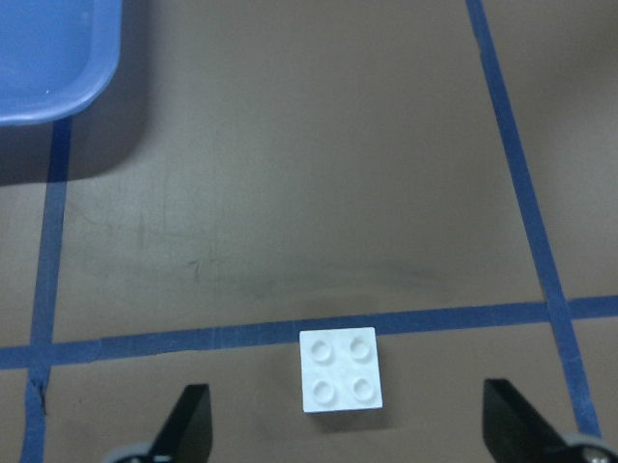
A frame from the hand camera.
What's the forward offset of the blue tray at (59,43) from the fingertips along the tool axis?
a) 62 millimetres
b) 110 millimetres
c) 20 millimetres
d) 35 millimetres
b)

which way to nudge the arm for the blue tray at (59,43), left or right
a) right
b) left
b)

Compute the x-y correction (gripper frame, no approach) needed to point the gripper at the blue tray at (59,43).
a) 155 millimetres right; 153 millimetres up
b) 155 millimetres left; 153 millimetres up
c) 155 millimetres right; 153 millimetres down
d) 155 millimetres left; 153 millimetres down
b)

